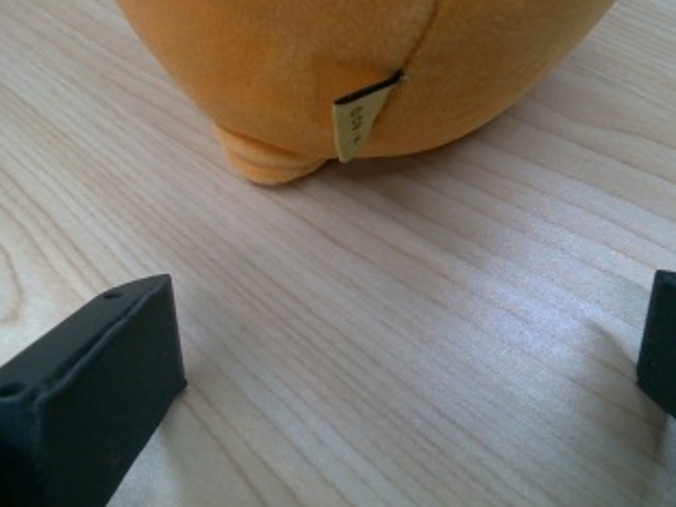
**Question:** distance camera the spot at pixel (77, 16)
**Answer:** about 0.150 metres

**Question:** Estimate depth: the small tag at (359, 122). Answer "n/a" if you can't see it.
**Answer:** about 0.077 metres

